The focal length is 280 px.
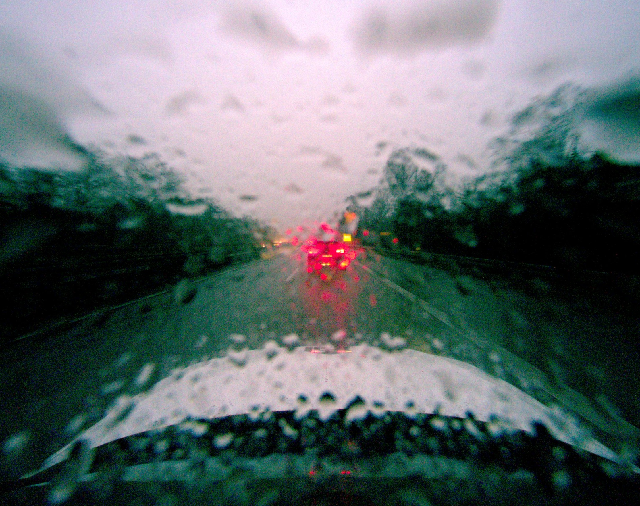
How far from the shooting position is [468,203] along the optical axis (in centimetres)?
5946

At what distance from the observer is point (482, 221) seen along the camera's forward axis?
18816 millimetres

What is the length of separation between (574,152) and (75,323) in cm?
1168

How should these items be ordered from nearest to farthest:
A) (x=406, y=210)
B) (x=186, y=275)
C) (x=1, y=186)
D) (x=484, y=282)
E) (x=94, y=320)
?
(x=94, y=320), (x=1, y=186), (x=484, y=282), (x=186, y=275), (x=406, y=210)

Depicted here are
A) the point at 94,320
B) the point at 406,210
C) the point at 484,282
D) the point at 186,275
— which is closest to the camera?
the point at 94,320

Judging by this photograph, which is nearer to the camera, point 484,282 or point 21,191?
point 21,191

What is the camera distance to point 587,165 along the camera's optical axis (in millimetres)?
6533

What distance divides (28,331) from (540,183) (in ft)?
36.9

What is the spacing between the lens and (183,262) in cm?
1522

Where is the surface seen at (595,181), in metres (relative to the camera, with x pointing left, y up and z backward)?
(-6.57, 1.68, -6.46)

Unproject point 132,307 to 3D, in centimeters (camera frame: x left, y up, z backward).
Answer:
(454, -130, -690)

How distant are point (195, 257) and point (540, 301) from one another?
49.0 ft

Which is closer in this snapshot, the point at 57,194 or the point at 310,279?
the point at 57,194

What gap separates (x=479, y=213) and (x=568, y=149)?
1330 centimetres

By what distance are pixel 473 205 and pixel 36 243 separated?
6627 centimetres

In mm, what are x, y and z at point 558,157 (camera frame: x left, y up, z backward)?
(-5911, 2344, -6696)

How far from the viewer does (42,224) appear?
682 cm

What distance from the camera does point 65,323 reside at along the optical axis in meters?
5.55

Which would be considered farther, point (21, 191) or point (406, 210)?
point (406, 210)

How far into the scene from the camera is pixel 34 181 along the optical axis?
663 cm

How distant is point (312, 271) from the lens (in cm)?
1204

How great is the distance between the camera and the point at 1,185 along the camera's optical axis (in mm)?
6414

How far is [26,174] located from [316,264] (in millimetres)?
8964
